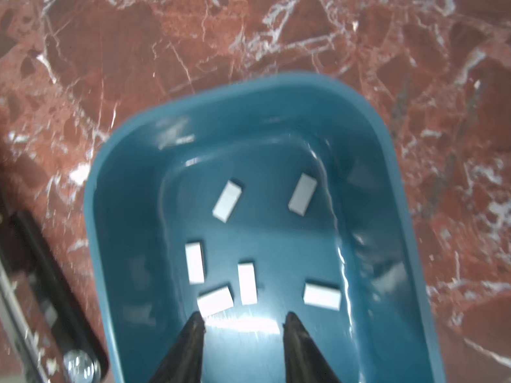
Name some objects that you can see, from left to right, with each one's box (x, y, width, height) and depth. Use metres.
- white rectangular block: [185, 242, 19, 42], 0.173 m
- white rectangular block: [197, 286, 37, 31], 0.173 m
- white rectangular block: [212, 181, 30, 42], 0.172 m
- white rectangular block: [238, 263, 19, 42], 0.171 m
- white rectangular block: [288, 173, 29, 43], 0.169 m
- white rectangular block: [303, 283, 38, 28], 0.168 m

